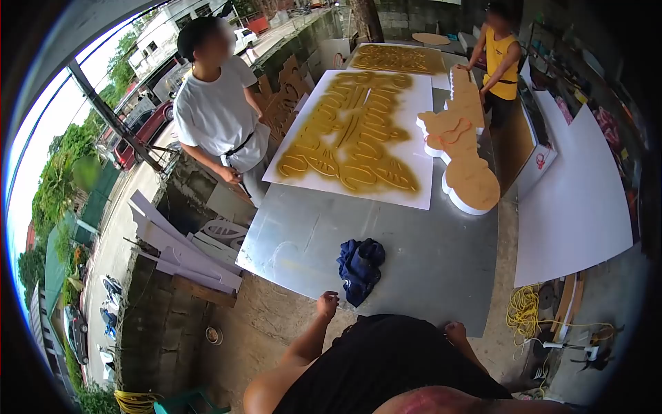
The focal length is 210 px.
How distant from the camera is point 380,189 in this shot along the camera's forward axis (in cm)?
101.1

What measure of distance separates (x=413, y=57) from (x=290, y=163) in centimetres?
162.8

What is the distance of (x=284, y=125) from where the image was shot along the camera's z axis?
2097 mm

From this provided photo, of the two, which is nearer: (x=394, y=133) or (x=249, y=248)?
(x=249, y=248)

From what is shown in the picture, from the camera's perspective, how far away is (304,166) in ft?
3.815

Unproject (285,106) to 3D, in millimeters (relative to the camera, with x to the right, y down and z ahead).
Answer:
(-504, -1070, 2076)

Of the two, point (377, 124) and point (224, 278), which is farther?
point (224, 278)

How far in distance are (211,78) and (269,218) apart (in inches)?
29.97

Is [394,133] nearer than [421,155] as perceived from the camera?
No

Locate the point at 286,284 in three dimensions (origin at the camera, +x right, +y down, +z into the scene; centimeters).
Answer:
(-20.3, 35.2, 88.7)

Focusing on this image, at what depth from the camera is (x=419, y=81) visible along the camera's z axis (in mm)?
1372

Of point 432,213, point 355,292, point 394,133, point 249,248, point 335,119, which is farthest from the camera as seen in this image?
point 335,119

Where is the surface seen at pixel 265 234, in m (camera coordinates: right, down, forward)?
(-0.341, 0.146, 1.035)

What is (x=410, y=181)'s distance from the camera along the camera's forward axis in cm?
99.9

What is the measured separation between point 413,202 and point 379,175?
0.221 m

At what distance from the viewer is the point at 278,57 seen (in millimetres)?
1804

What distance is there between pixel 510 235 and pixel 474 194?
4.018ft

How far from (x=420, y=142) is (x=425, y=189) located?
30.7 cm

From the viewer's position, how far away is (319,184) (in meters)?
1.087

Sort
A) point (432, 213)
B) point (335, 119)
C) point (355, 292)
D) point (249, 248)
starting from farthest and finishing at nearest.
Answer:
1. point (335, 119)
2. point (249, 248)
3. point (432, 213)
4. point (355, 292)

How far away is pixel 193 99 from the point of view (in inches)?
26.30

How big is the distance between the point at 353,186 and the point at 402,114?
61.6 cm

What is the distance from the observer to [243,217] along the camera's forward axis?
5.807 feet
